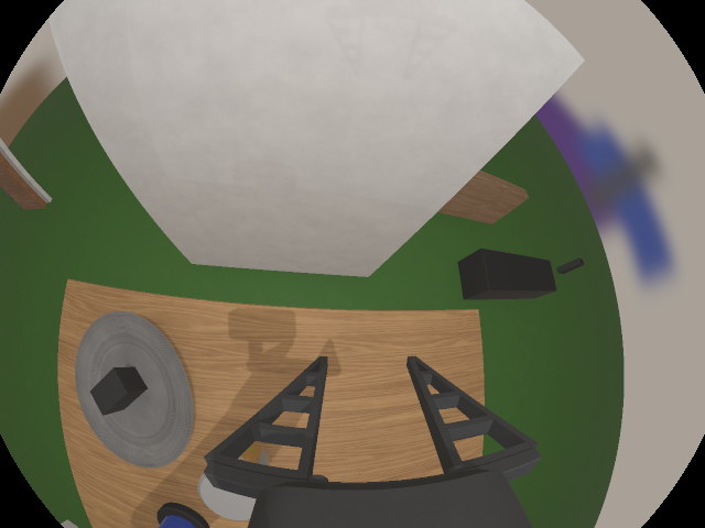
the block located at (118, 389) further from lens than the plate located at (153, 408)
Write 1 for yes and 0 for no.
0
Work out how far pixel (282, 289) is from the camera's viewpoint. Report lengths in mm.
About 1011 mm
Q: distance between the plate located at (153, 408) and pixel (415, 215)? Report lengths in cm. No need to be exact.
About 70 cm
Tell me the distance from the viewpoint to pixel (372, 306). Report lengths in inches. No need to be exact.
About 43 in
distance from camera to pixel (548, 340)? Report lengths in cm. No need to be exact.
About 134 cm
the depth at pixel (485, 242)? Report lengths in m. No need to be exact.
About 1.45 m
